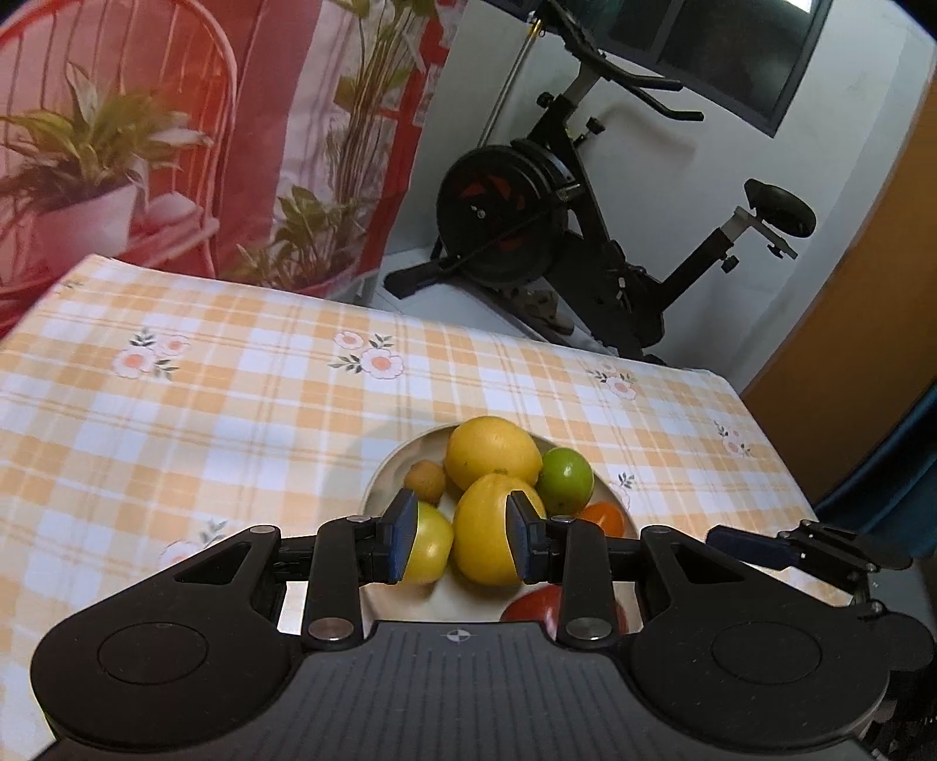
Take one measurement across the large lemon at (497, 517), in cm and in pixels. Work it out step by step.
Physical size: about 6.3 cm
Endpoints: (472, 580), (514, 477)
Size in the image = sqrt((514 - 472)^2 + (580 - 477)^2) = 111 px
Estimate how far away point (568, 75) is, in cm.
119.2
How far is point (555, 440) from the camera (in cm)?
37.2
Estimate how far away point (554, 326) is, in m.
1.48
